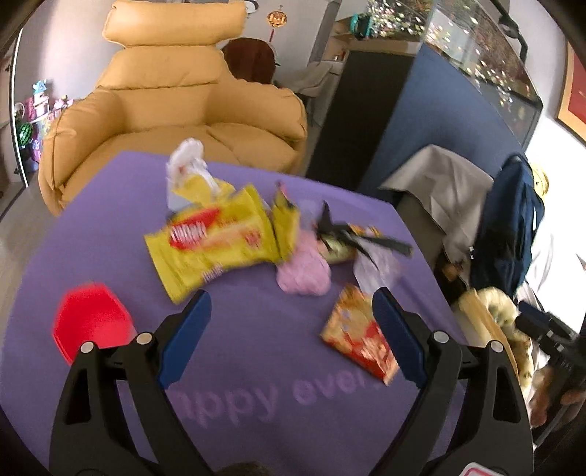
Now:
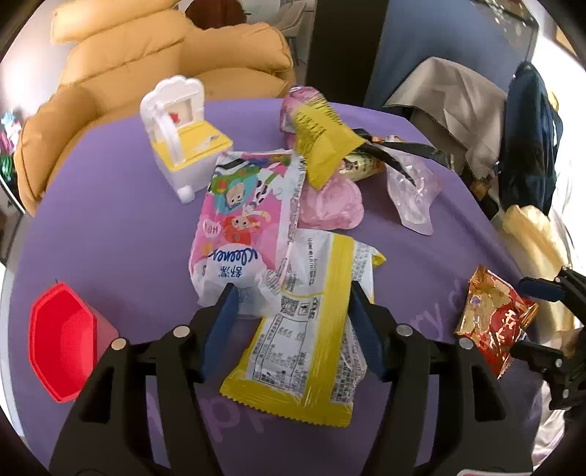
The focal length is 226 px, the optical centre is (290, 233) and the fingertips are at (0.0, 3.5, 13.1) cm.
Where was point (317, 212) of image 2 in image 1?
[296, 279]
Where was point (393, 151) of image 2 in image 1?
[366, 242]
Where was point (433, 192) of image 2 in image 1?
[395, 276]
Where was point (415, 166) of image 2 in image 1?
[383, 255]
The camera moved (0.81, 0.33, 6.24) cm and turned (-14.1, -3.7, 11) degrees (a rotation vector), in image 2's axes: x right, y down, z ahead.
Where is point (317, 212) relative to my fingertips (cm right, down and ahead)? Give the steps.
In image 1: (296, 279)
Lens distortion: small
Corrected for the turn = (296, 279) rotated by (14.1, 3.7, -11) degrees = (314, 220)
Shift in y = 220 − 212 = 8 px, too small to triangulate
Depth ≈ 15.1 cm
Right of the camera = (x − centre x) × depth / focal length = (317 − 290) × 15.1 / 226 = 1.8 cm
Down from the camera = (y − centre y) × depth / focal length = (212 − 233) × 15.1 / 226 = -1.4 cm
Offset = (right, down, depth) − fingertips = (1.8, -1.4, 15.1) − (0.0, 3.5, 13.1) = (1.8, -4.9, 2.0) cm
Between the fingers? no
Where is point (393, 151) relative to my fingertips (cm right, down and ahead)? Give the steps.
In image 1: (366, 242)
Lens distortion: too large to triangulate
Depth ≈ 15.6 cm
Right of the camera ≈ 8.1 cm
Down from the camera ≈ -6.5 cm
Offset = (right, down, depth) − fingertips = (8.1, -6.5, 15.6) − (0.0, 3.5, 13.1) = (8.1, -10.0, 2.5) cm
Between the fingers? no
